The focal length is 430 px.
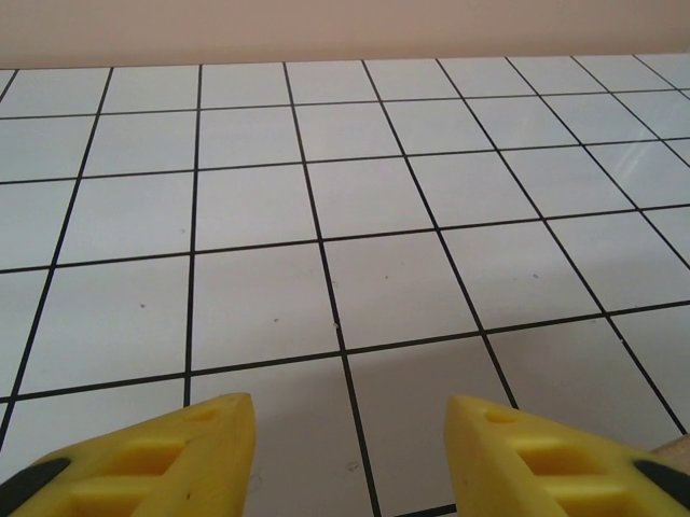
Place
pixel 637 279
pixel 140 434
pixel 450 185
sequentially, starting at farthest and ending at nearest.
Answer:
1. pixel 450 185
2. pixel 637 279
3. pixel 140 434

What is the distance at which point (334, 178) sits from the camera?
15.49 inches

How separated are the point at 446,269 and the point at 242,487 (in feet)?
0.885

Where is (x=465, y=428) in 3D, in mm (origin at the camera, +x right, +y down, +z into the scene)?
(23, 32, 81)

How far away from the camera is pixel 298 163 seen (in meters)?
0.404

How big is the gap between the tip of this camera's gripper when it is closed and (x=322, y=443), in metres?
0.168

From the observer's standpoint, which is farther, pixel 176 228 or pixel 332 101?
pixel 332 101

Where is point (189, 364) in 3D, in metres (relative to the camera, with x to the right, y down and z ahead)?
(-0.098, 0.066, 0.270)

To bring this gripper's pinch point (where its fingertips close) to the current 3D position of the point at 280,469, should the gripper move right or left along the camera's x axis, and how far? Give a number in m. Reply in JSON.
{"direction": "left", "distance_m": 0.036}

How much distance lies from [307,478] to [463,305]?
0.160m

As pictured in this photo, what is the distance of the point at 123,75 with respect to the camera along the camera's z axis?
481mm

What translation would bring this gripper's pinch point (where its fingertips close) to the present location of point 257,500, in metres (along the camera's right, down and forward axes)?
(-0.047, 0.093, 0.131)

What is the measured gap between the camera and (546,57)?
1.910 ft

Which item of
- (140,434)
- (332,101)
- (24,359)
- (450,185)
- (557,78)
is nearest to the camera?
(140,434)

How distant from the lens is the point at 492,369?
0.923ft

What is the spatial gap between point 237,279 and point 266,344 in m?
0.059

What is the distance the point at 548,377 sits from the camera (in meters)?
0.281

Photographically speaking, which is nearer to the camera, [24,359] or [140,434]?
[140,434]

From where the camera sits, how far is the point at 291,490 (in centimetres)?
22.9

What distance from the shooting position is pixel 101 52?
1.602ft

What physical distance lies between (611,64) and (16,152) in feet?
2.364

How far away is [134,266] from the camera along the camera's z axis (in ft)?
1.036

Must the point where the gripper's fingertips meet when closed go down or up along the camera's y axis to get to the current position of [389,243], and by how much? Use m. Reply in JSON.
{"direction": "up", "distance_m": 0.048}

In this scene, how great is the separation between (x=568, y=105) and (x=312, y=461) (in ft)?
1.614

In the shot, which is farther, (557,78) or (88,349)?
(557,78)

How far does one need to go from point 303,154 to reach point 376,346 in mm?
213

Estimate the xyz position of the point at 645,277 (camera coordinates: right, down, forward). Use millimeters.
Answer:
(244, 13, 341)
